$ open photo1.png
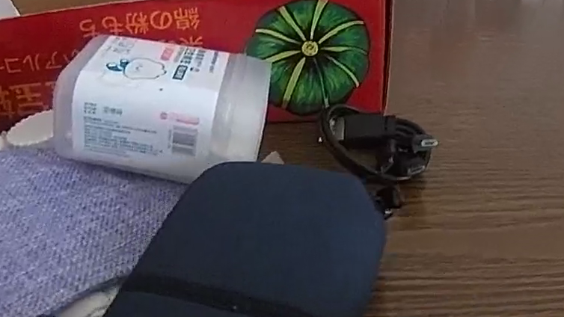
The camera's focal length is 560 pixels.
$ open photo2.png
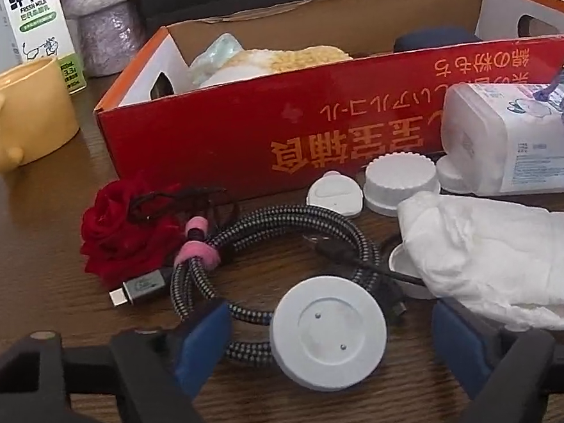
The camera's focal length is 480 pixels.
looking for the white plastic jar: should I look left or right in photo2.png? right
